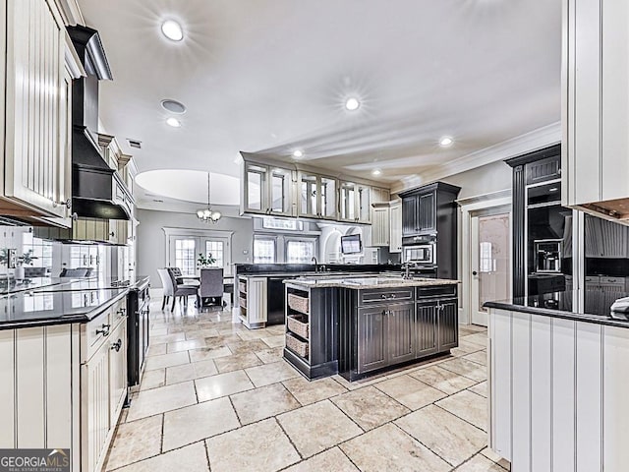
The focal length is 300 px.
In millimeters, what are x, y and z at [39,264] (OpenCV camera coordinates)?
(-2504, 255, 2697)

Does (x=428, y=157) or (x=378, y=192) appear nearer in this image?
(x=428, y=157)

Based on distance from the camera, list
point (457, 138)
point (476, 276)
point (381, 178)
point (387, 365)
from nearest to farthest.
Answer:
point (387, 365)
point (457, 138)
point (476, 276)
point (381, 178)

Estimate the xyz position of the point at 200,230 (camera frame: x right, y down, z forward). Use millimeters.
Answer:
(-3646, -172, 9422)

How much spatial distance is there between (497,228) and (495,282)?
34.2 inches

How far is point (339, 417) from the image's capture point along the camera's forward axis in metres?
2.13

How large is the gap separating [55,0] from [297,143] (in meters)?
2.93

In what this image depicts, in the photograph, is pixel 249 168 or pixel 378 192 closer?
pixel 249 168

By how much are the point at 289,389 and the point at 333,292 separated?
96cm

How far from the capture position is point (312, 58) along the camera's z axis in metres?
2.52

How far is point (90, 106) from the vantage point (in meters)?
2.08

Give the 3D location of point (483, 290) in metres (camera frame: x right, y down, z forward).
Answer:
(2.79, 0.90, 4.90)

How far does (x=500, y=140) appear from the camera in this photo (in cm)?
423

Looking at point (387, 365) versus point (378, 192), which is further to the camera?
point (378, 192)

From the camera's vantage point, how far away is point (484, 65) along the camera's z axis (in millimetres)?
2594

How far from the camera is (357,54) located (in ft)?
8.11

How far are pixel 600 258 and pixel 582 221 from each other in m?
0.40

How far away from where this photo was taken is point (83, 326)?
4.08 feet

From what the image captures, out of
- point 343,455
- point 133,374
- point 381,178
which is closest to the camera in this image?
point 343,455

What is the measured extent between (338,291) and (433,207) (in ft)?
9.14

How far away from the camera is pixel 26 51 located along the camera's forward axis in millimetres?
1232

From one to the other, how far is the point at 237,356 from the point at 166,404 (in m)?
1.15

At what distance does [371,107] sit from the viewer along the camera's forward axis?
337 centimetres
